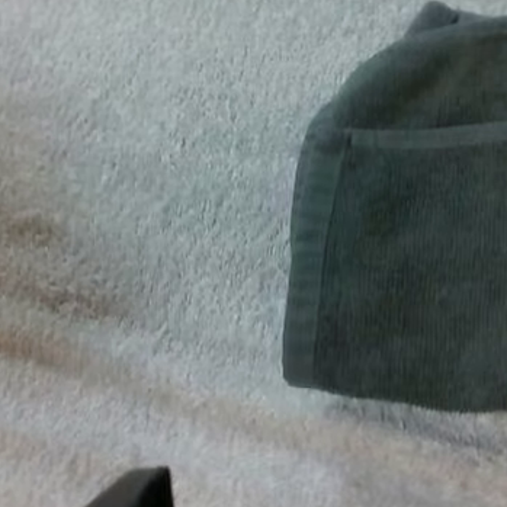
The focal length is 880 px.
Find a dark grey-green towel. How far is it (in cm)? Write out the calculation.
Pixel: (478, 225)
Opposite edges: (466, 409), (492, 18)
Size in the image = sqrt((492 - 466)^2 + (409 - 18)^2) = 392 px
True size: about 17.5 cm
Distance from the camera = focal length * true size / size in the image = 880 * 17.5 / 392 = 39.3 cm
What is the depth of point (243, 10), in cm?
45.5
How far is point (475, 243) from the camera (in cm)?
37.0
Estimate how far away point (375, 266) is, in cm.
38.3
